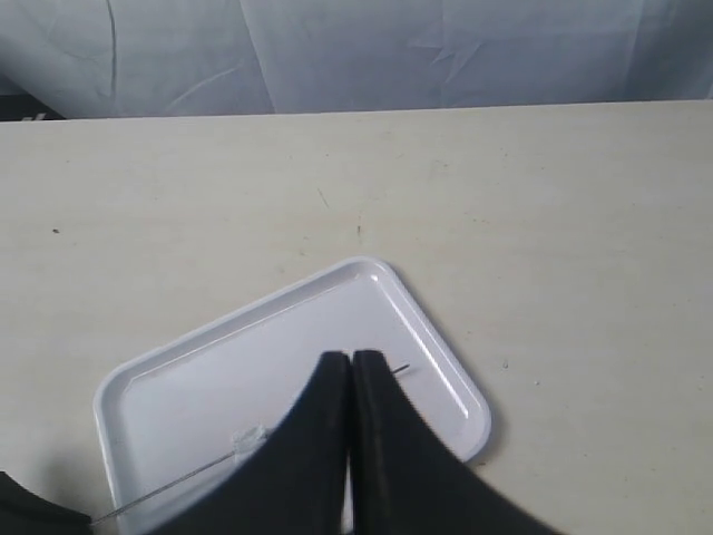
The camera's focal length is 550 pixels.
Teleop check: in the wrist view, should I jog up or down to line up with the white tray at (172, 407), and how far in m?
Looks like 0.199 m down.
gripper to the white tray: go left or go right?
The answer is left.
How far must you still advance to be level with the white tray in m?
Approximately 0.261 m.
